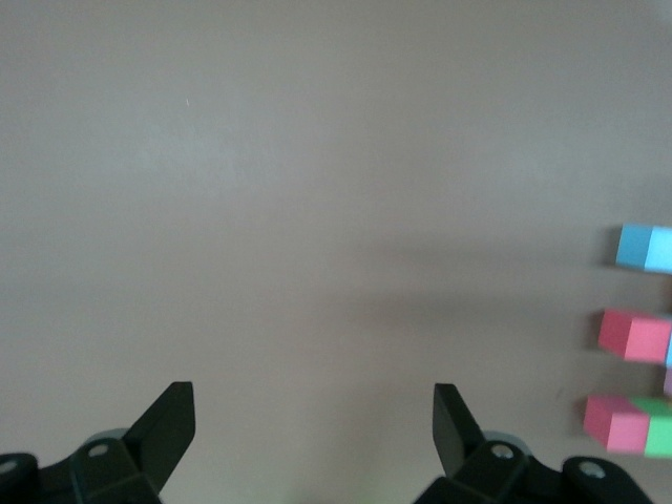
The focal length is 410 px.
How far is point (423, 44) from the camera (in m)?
0.58
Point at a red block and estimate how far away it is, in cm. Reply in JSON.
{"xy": [637, 336], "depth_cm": 58.6}
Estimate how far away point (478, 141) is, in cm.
60.1
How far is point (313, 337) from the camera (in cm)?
64.0
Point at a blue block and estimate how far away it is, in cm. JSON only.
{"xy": [645, 246], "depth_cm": 58.0}
